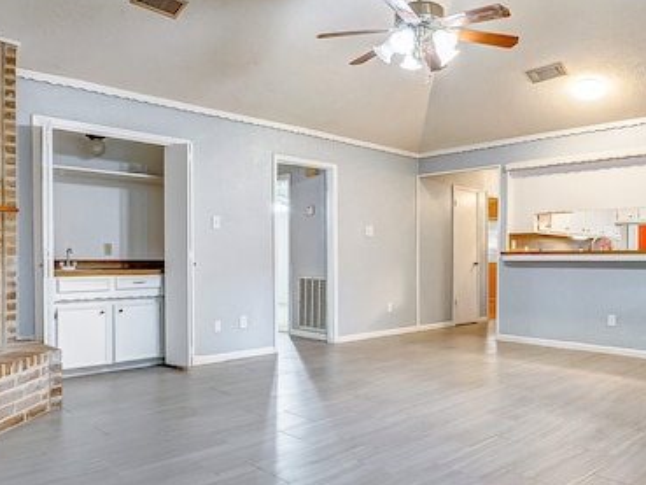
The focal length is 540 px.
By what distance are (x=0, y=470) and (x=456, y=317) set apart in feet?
20.8

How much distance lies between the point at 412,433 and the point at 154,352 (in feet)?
9.40

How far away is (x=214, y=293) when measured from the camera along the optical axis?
522 cm

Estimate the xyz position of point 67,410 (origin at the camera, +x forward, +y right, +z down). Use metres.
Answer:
(3.55, -1.67, 1.11)

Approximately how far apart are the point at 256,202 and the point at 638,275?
3911 mm

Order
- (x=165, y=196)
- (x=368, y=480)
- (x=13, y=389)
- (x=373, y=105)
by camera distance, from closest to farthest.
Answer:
(x=368, y=480)
(x=13, y=389)
(x=165, y=196)
(x=373, y=105)

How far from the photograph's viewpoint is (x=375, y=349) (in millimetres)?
5816

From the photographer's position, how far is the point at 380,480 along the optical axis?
2.37m

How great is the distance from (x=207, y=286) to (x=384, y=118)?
2.76 meters

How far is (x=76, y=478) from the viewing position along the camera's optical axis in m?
2.46

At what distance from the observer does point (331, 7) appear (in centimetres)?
431

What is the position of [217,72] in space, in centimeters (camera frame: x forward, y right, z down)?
(480, -90, -146)

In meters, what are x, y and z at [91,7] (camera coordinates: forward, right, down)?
(3.87, -1.58, -1.60)

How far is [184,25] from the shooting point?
4.20 m

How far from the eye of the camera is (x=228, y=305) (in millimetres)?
5329

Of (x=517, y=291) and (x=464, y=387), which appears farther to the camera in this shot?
(x=517, y=291)

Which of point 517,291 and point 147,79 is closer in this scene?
point 147,79

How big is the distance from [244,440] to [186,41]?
308cm

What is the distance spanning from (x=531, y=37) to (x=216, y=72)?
270 centimetres

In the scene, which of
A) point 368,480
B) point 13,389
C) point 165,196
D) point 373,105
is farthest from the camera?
point 373,105

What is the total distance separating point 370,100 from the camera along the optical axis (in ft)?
19.0

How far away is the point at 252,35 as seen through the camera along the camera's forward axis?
4.47 meters

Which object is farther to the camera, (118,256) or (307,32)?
(118,256)
